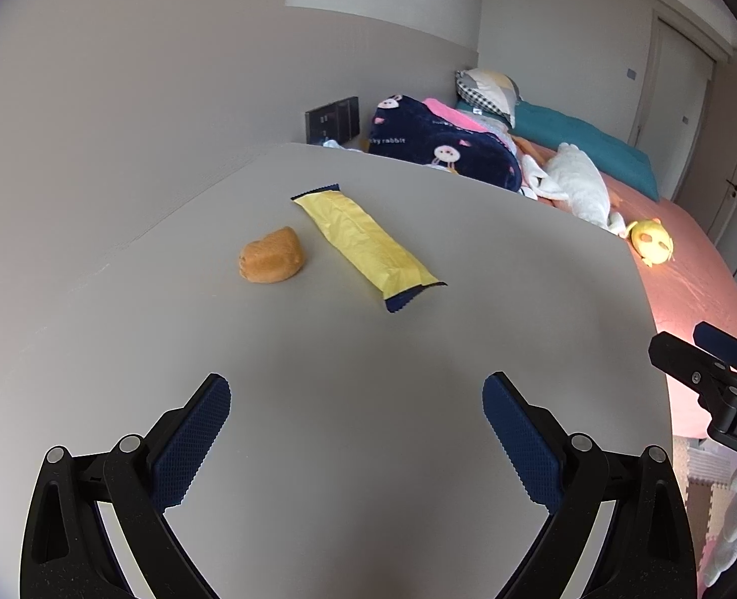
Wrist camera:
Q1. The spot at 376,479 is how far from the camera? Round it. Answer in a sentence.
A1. The z-distance from the camera to the spot at 376,479 is 0.13 meters.

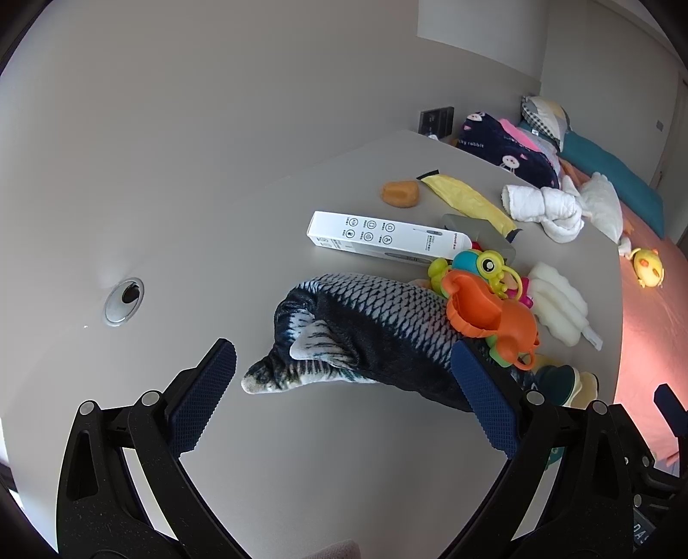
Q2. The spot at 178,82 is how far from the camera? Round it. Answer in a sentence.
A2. The z-distance from the camera to the spot at 178,82 is 0.17 meters.

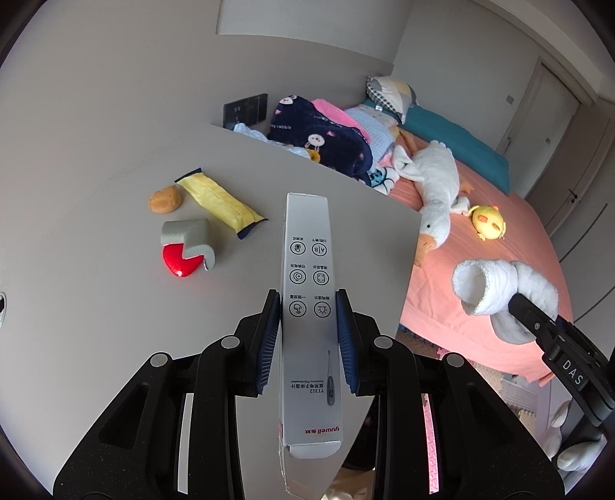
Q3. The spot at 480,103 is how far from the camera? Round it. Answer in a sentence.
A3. The z-distance from the camera to the spot at 480,103 is 1.81 meters.

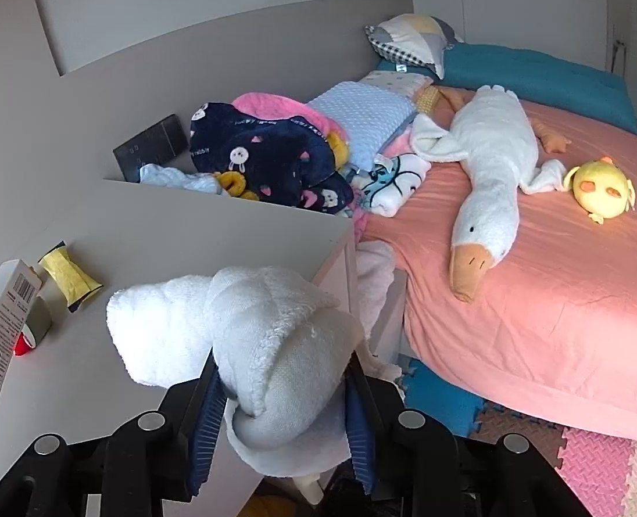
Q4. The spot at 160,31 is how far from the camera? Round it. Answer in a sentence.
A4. The z-distance from the camera to the spot at 160,31 is 0.58 meters.

